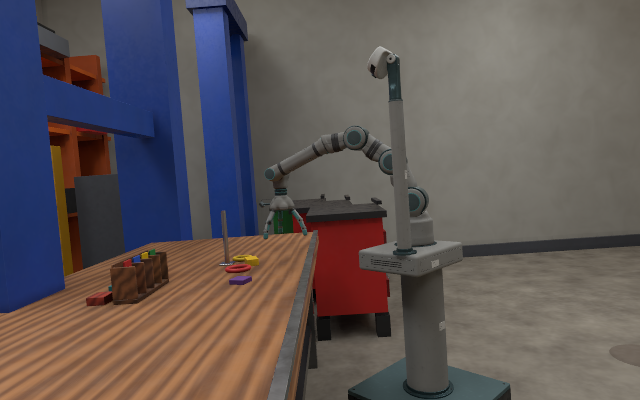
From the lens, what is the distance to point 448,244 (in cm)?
177.4

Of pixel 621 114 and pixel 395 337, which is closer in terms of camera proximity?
pixel 395 337

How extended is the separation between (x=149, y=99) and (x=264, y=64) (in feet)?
9.900

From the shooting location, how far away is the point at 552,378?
8.095 feet

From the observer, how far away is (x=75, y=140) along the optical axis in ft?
16.279

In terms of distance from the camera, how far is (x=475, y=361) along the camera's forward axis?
108.14 inches

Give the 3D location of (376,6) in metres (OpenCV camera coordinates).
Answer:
(0.728, -2.492, 5.724)

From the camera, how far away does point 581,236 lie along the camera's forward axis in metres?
5.846

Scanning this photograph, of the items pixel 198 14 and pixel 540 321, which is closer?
pixel 540 321

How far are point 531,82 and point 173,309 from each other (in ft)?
18.830

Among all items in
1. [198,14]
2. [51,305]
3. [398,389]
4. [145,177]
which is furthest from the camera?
[198,14]

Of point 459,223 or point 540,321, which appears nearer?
point 540,321

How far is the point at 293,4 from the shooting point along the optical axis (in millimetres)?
5744

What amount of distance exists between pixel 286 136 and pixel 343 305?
311.1 cm

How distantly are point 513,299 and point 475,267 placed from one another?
1310 millimetres

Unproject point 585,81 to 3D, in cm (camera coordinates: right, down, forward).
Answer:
(342.1, -152.7, 572.6)

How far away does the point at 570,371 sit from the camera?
8.310 feet

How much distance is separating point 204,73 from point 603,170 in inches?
201.14

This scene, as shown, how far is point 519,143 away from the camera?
5.790 m

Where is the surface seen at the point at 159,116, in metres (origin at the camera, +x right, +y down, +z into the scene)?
(-1.091, -0.567, 3.020)

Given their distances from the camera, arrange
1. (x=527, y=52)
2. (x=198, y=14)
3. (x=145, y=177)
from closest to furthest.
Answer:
(x=145, y=177) → (x=198, y=14) → (x=527, y=52)

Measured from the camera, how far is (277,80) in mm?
5806

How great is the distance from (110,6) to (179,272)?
211.3cm
